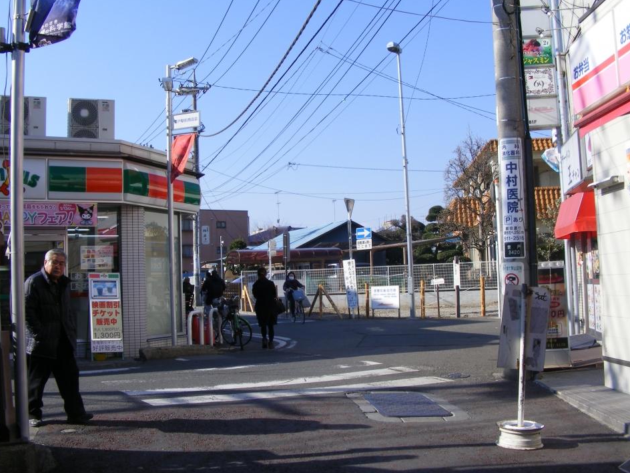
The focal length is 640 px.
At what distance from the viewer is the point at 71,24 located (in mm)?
5728

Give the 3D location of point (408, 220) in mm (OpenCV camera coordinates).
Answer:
(3376, -568, 23381)

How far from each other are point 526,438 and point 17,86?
529 cm

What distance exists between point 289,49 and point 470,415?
895 cm

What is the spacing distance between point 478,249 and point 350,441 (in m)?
28.3

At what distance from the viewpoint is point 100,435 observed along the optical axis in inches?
245

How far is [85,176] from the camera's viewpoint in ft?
39.2

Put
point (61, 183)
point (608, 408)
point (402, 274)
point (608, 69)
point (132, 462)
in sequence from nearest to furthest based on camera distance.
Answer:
point (132, 462), point (608, 408), point (608, 69), point (61, 183), point (402, 274)

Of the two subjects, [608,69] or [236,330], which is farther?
[236,330]

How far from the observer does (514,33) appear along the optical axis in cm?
909

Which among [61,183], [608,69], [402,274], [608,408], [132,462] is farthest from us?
[402,274]

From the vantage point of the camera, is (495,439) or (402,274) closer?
(495,439)

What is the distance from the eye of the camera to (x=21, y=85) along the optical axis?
5.38 metres

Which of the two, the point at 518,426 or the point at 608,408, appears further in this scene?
the point at 608,408

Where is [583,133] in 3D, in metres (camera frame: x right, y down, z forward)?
(3.99, -1.52, 9.58)

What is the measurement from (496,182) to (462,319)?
5.16 m

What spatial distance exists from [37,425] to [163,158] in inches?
308

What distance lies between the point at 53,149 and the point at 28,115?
1529 millimetres

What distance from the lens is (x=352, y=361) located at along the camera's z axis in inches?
457

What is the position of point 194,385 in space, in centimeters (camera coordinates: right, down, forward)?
(-167, 207, 896)

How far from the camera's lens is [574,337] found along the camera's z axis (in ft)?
34.9

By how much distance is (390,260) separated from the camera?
52.9m

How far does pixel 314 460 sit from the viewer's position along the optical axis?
17.8 ft
